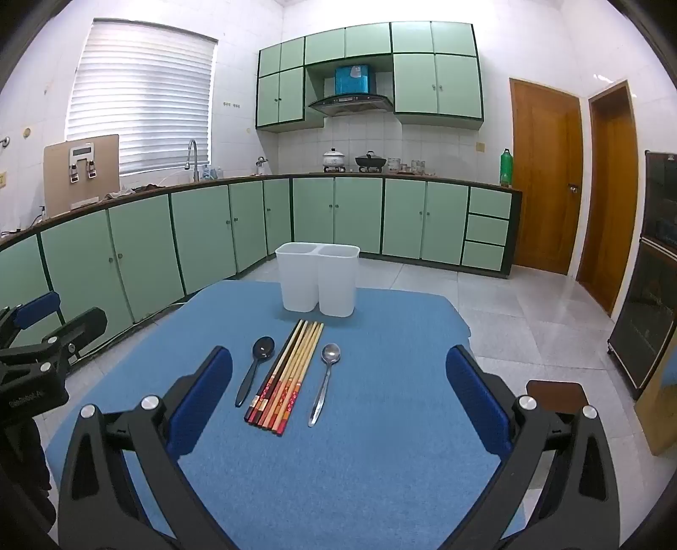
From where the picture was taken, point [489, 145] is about 199.1cm away.
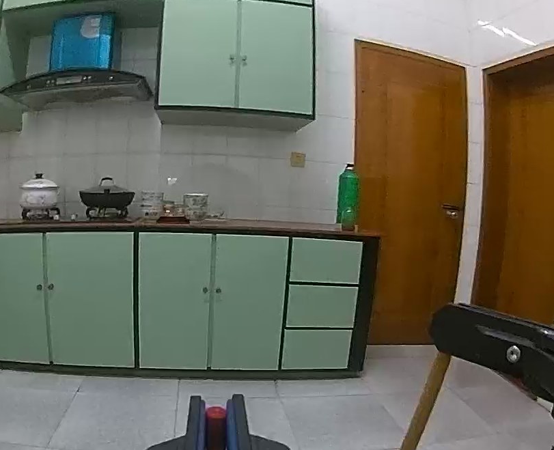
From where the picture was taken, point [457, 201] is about 273.4cm away.
